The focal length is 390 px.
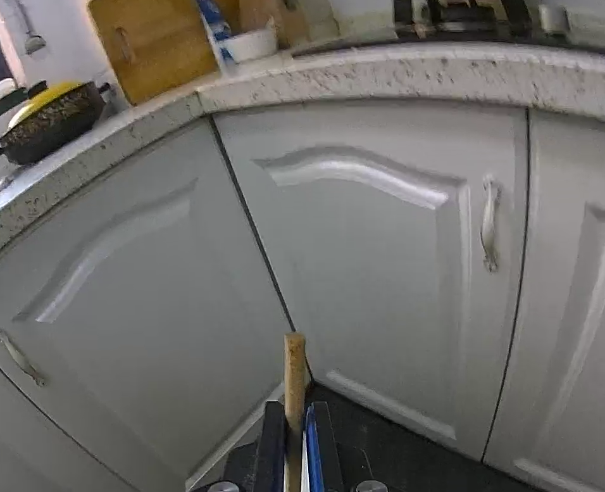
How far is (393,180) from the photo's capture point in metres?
0.44

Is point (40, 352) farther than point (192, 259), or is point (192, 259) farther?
point (192, 259)

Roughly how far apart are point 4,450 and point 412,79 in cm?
69.5

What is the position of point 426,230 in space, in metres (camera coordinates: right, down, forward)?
(0.146, -0.021, 0.446)

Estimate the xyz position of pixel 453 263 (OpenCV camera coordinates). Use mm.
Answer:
(181, 16, 445)

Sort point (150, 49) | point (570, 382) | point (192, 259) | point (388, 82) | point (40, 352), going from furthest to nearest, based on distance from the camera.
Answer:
point (150, 49)
point (192, 259)
point (40, 352)
point (570, 382)
point (388, 82)

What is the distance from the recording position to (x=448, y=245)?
1.434 feet

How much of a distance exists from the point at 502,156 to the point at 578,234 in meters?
0.11

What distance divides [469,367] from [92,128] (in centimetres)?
87.4

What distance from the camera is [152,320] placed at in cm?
57.8

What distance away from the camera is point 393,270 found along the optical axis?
1.723 ft

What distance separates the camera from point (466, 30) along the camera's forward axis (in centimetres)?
42.5

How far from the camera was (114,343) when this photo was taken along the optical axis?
53.1 cm

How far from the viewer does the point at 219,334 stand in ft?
2.27

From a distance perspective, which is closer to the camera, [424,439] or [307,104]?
[307,104]

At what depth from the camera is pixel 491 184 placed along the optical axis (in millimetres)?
351

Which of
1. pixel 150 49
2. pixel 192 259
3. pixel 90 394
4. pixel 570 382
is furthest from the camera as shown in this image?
pixel 150 49

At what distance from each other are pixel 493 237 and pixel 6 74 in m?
1.18

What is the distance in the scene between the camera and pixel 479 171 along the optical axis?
356 millimetres

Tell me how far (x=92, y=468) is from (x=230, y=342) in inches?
13.85

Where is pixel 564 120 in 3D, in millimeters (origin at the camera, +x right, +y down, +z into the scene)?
(220, -117, 266)

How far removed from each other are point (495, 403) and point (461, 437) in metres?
0.17
